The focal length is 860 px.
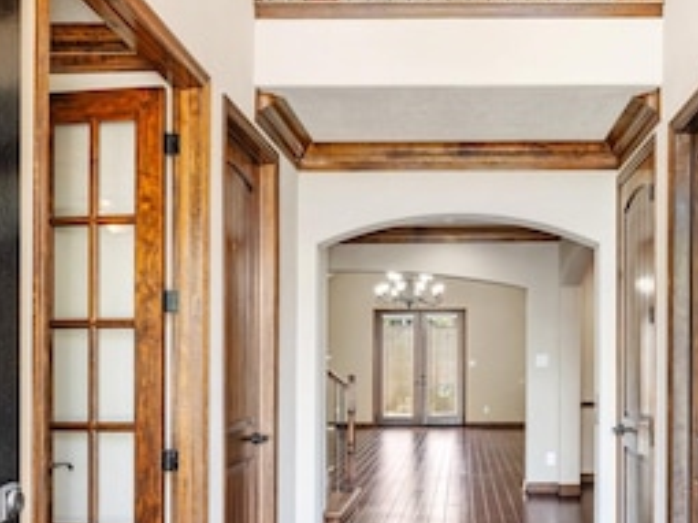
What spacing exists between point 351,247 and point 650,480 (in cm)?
574

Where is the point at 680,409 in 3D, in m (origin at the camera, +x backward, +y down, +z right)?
(-3.66, 0.66, 1.49)

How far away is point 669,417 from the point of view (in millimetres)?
3769

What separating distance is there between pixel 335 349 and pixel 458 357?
2.43 m

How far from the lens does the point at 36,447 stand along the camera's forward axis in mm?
2143

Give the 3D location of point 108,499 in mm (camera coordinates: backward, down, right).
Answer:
(-3437, 955, -946)

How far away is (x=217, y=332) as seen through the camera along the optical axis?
366 cm

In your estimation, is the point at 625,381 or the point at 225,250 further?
the point at 625,381

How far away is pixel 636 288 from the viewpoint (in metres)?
4.67

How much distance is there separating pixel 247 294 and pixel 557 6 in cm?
206

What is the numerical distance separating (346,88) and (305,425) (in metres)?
2.12

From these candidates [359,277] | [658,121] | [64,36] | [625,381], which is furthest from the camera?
[359,277]

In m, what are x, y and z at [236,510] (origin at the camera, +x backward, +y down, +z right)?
(-4.08, 1.20, -0.53)

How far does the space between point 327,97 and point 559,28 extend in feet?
3.90

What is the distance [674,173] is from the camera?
12.6 feet

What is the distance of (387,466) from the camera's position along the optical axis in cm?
1070

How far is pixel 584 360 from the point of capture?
9.22 metres

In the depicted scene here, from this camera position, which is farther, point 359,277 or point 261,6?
point 359,277

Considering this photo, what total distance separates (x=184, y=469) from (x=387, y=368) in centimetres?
1374

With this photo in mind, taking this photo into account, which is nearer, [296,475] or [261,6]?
[261,6]

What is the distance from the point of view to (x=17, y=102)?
1.64 metres

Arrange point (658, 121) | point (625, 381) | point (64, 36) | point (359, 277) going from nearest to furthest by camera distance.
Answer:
1. point (64, 36)
2. point (658, 121)
3. point (625, 381)
4. point (359, 277)

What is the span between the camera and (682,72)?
3707 millimetres
